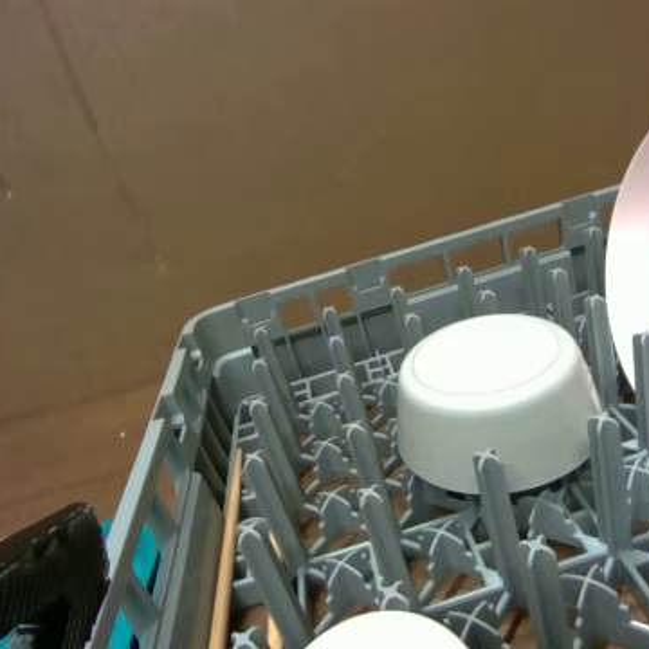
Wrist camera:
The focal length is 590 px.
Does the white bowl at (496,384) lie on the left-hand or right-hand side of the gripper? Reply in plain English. Easy: right.
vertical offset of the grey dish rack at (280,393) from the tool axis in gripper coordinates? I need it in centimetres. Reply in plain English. Move the gripper 17.0 cm down.
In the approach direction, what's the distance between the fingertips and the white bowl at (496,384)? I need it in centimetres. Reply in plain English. 17.5 cm or so.
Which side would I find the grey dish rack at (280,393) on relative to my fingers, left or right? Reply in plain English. Left!
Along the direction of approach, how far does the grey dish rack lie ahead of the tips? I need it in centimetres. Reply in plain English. About 32.2 cm.
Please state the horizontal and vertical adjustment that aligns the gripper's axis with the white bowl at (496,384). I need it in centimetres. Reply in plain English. Move the gripper 5.5 cm right and 7.5 cm down.
